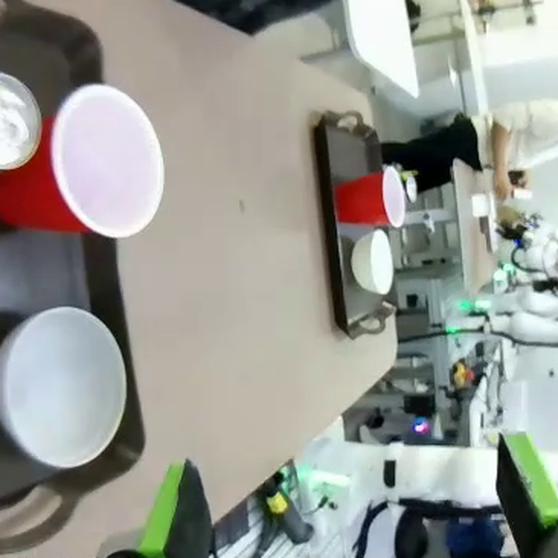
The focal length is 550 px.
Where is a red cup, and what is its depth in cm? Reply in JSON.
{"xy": [371, 200], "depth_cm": 96.1}
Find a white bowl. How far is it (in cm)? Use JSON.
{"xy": [58, 391], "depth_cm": 38.8}
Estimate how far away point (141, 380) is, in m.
0.514
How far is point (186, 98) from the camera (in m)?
0.606
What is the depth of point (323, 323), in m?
0.902
